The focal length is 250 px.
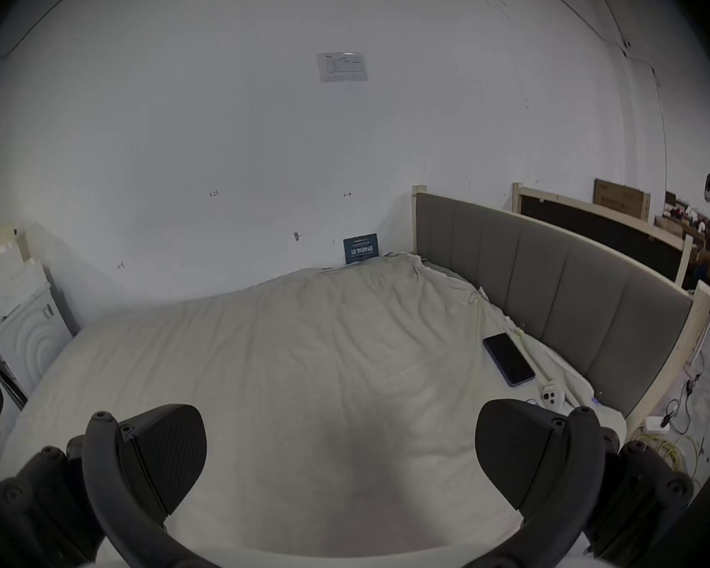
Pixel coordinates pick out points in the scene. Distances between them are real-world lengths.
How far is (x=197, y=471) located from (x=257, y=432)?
0.469m

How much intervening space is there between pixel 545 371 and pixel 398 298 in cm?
52.0

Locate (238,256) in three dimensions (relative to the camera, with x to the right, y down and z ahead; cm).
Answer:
(-55.8, -13.0, 108.6)

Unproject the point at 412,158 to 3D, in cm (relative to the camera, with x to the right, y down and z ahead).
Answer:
(29.9, -63.5, 112.8)

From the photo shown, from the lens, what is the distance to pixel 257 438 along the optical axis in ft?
1.375

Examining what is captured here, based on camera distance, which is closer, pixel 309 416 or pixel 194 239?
pixel 309 416

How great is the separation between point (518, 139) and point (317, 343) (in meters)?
1.746

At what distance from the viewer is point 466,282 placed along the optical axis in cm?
78.9

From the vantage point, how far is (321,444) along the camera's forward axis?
0.412m

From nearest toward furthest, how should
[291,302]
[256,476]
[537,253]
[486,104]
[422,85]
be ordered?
[256,476] → [537,253] → [291,302] → [422,85] → [486,104]

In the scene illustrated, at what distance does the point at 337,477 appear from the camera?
0.350 m

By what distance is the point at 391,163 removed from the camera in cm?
111.1

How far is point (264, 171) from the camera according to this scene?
0.968 meters

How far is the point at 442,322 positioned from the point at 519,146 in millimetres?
1465

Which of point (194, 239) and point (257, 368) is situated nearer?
point (257, 368)

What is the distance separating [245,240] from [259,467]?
96.2 cm

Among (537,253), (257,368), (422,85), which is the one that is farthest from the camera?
(422,85)

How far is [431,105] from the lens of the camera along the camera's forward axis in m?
1.025

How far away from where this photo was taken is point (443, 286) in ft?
2.791

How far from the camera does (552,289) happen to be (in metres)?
0.475

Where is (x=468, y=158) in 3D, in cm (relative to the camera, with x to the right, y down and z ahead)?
(65.7, -71.6, 120.4)

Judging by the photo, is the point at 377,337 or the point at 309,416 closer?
the point at 309,416

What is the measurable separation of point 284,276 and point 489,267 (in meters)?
0.893
